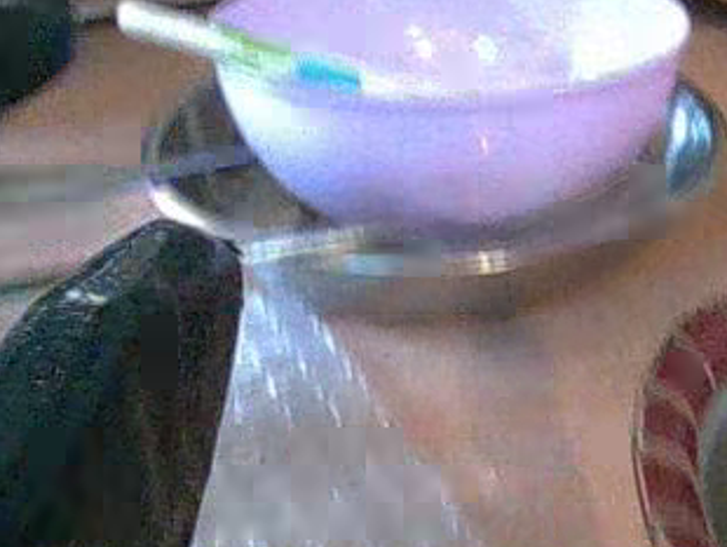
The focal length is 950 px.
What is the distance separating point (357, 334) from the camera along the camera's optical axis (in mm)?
248

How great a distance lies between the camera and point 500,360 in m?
0.235

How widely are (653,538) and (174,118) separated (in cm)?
19.4

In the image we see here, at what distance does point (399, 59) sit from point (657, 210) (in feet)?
0.409

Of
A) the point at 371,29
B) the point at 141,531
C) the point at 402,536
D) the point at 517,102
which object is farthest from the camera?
the point at 371,29

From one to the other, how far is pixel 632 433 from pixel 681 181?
7.8 centimetres

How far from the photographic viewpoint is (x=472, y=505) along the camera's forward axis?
194 mm

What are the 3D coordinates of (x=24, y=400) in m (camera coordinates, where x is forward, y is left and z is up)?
(0.068, 0.023, -0.008)

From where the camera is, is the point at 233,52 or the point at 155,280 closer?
the point at 155,280

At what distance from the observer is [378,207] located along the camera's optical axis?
9.79 inches

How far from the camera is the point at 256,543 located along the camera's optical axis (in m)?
0.190

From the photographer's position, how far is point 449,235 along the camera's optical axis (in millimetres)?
235

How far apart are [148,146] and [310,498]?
0.418 ft

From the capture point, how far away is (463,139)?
0.755 feet

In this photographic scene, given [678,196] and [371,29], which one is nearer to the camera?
[678,196]

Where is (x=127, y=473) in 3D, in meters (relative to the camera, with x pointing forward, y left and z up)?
(0.074, 0.017, -0.015)

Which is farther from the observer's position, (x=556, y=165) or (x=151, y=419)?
(x=556, y=165)

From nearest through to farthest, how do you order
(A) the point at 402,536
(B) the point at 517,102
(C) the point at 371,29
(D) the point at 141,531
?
(D) the point at 141,531 < (A) the point at 402,536 < (B) the point at 517,102 < (C) the point at 371,29

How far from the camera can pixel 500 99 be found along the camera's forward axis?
22.4cm

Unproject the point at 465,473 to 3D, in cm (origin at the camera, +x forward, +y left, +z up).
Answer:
(20.3, -2.2, -4.2)

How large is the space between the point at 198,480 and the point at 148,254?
0.022 meters

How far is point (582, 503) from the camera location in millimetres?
192
